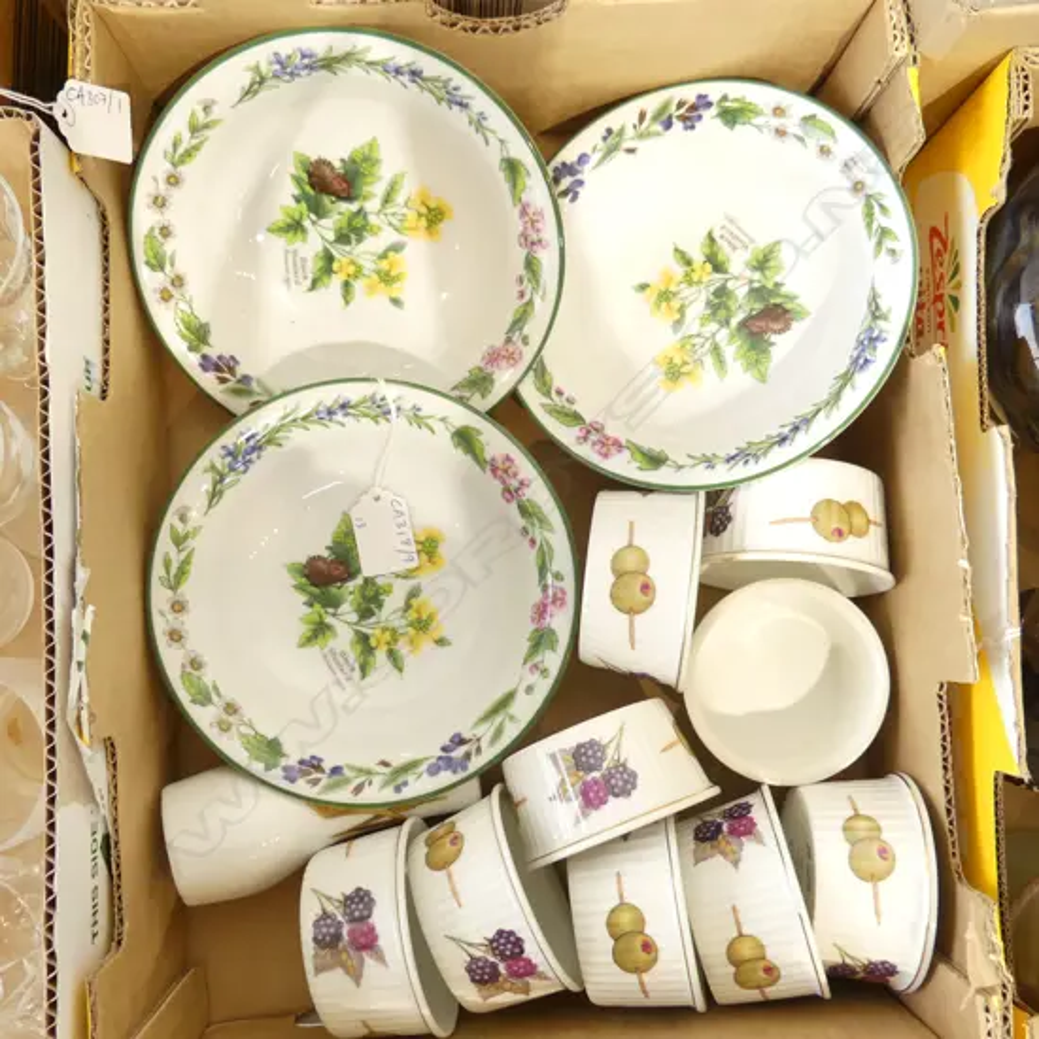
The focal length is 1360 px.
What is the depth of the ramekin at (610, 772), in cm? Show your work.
Edge pixels: (518, 825), (694, 754)
True size ≈ 7.8 cm
Size in the image = √((694 − 518)² + (825 − 754)²) = 190 px
Distance from the camera = focal length × true size ÷ size in the image = 1360 × 7.8 ÷ 190 = 55.8 cm
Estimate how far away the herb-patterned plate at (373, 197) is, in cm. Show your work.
Edge pixels: (130, 221), (560, 221)
True size ≈ 17.1 cm
Size in the image = 560 − 130 = 430 px
Distance from the camera = focal length × true size ÷ size in the image = 1360 × 17.1 ÷ 430 = 54.1 cm
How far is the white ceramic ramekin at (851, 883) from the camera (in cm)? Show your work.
Edge pixels: (860, 779), (900, 993)
True size ≈ 8.4 cm
Size in the image = √((900 − 860)² + (993 − 779)²) = 218 px
Distance from the camera = focal length × true size ÷ size in the image = 1360 × 8.4 ÷ 218 = 52.4 cm
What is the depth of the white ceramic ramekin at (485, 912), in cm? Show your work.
Edge pixels: (497, 785), (578, 992)
True size ≈ 8.8 cm
Size in the image = √((578 − 497)² + (992 − 785)²) = 222 px
Distance from the camera = focal length × true size ÷ size in the image = 1360 × 8.8 ÷ 222 = 53.9 cm
